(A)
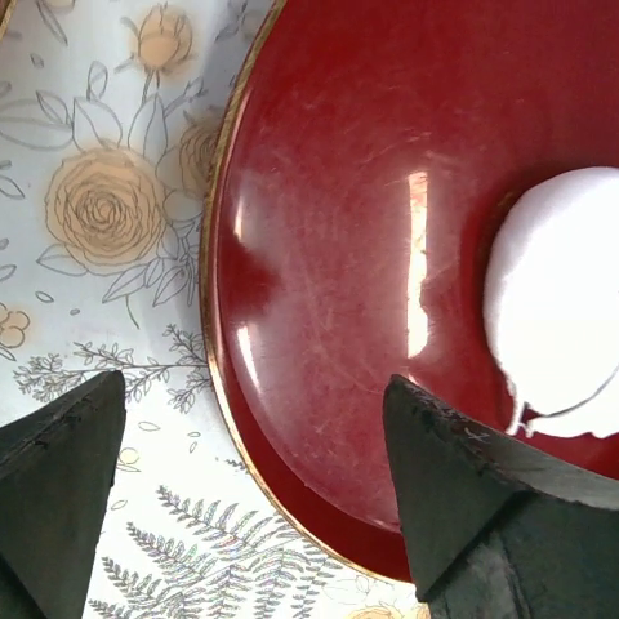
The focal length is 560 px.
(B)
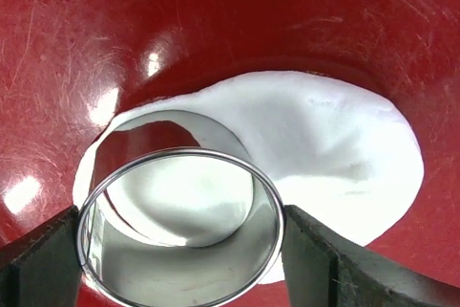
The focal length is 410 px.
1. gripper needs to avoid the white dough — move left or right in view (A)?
left
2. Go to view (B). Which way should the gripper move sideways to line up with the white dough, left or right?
right
